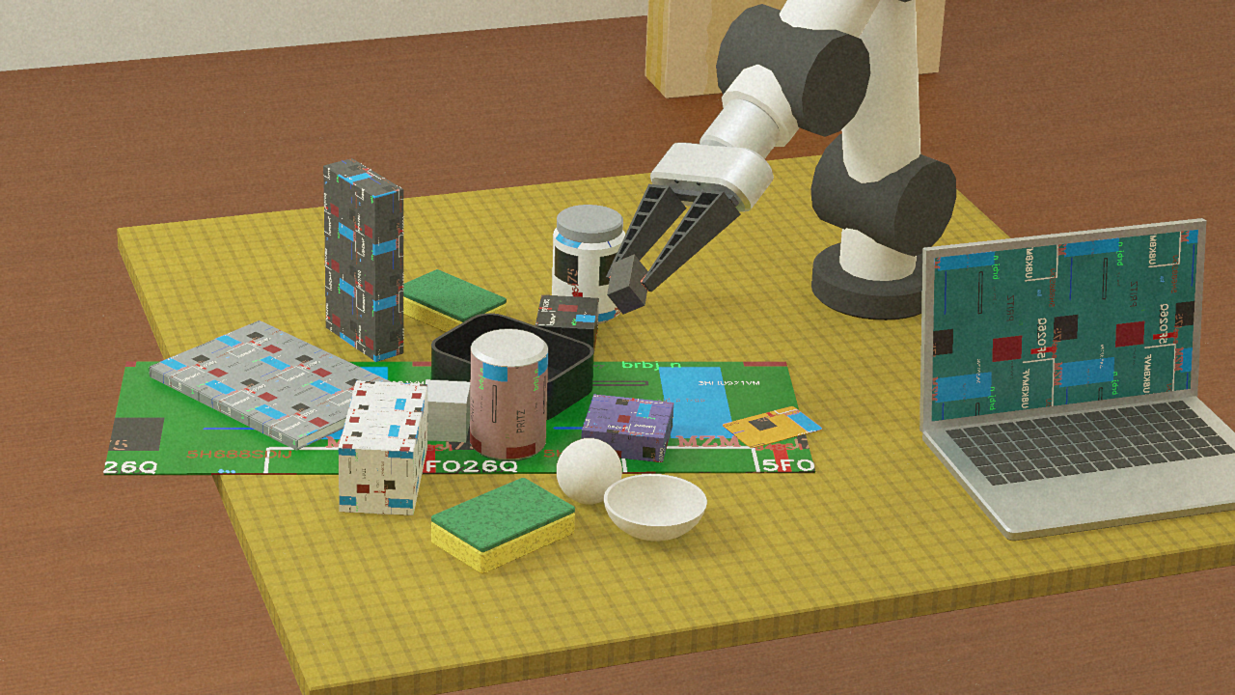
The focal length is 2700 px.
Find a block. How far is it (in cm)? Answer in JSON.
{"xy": [448, 410], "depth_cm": 262.8}
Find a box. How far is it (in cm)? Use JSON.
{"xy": [383, 448], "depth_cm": 248.6}
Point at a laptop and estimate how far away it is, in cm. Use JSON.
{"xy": [1073, 378], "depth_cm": 271.4}
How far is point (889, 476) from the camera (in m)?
2.62
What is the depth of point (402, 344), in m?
2.80
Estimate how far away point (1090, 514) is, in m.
2.54
